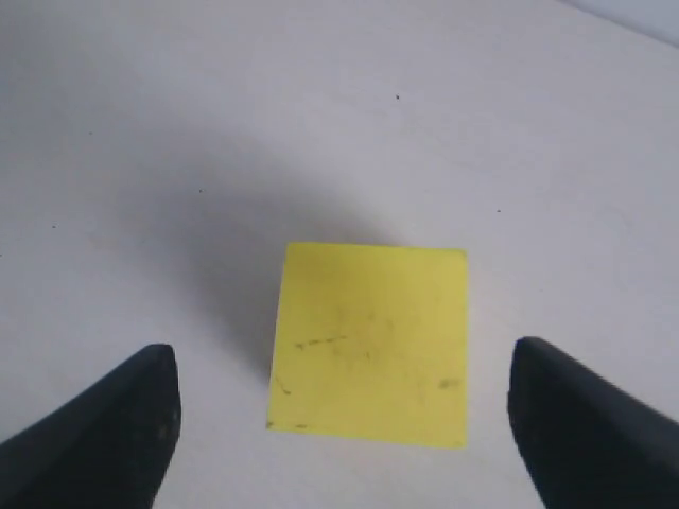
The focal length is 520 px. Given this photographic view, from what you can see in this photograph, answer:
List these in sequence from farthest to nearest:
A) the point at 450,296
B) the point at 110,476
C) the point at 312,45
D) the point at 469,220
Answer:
the point at 312,45
the point at 469,220
the point at 450,296
the point at 110,476

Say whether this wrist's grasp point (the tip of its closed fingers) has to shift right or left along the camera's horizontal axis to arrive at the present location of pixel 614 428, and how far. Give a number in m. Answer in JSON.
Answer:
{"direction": "right", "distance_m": 0.040}

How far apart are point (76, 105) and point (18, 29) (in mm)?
65

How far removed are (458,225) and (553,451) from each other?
0.139 meters

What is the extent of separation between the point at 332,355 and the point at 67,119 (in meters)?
0.201

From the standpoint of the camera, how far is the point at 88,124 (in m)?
0.270

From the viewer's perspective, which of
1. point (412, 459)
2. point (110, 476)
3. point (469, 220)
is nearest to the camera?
point (110, 476)

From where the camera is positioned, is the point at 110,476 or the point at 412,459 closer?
the point at 110,476

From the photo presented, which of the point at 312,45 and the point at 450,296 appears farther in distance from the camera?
the point at 312,45

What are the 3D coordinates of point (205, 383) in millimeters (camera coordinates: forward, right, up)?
(226, -57, -64)

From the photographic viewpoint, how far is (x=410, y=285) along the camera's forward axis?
16.6cm

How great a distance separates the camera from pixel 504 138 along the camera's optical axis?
0.783 feet

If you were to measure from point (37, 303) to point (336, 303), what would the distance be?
161 mm

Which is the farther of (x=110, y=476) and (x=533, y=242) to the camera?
(x=533, y=242)

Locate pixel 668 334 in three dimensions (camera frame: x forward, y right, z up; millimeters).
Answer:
(208, 130, -40)

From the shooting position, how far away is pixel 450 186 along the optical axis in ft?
0.773

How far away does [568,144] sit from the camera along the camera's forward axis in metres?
0.234

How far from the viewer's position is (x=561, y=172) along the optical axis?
0.231 meters

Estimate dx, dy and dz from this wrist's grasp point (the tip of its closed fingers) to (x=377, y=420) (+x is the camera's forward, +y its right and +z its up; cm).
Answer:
(3.6, 1.0, -2.2)

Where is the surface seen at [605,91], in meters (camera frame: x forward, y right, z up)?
(0.238, 0.121, 0.064)

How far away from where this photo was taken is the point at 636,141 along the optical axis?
23.1 cm

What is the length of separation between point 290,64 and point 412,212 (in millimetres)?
99

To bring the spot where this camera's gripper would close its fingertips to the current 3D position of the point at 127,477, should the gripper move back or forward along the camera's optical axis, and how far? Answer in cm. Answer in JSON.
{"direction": "back", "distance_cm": 2.5}

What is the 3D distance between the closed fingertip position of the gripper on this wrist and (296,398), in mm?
46

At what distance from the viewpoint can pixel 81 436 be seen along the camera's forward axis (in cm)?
8.0

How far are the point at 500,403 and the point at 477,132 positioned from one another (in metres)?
0.119

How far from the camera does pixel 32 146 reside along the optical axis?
0.271m
